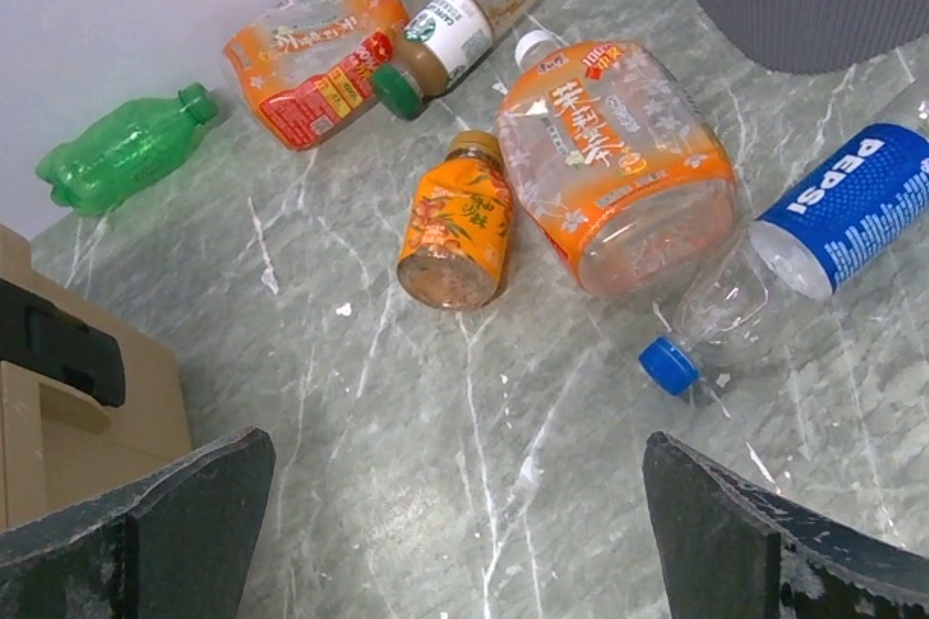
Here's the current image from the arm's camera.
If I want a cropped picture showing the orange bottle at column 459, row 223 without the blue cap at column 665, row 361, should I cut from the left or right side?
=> Right.
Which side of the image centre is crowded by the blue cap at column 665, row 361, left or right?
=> Right.
